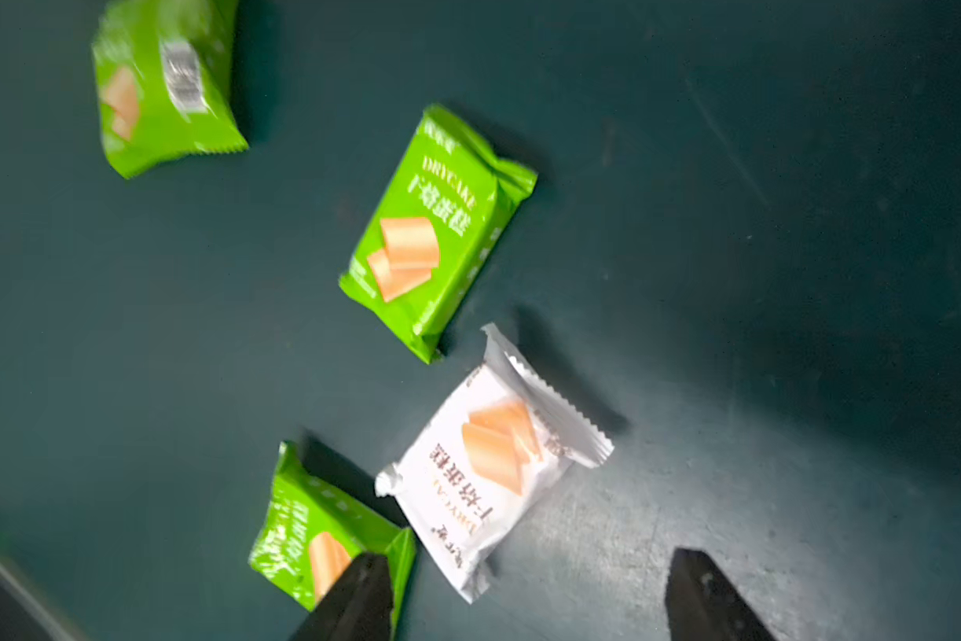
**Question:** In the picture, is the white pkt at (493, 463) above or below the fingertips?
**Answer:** above

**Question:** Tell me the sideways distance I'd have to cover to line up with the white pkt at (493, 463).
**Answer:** left: 0.6 centimeters

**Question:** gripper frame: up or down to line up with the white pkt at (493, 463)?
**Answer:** down

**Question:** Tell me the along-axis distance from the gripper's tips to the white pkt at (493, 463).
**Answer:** 7.3 centimeters

